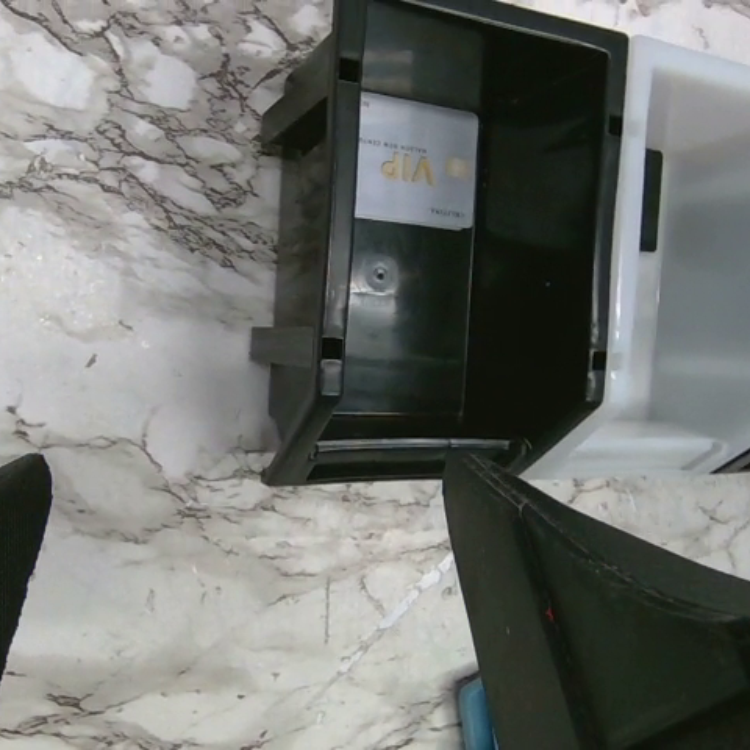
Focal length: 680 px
Horizontally, the white credit card seen at x=417, y=136 is offset from the gripper to the right.
The camera is separated from the white credit card seen at x=417, y=136 by 12.1 inches.
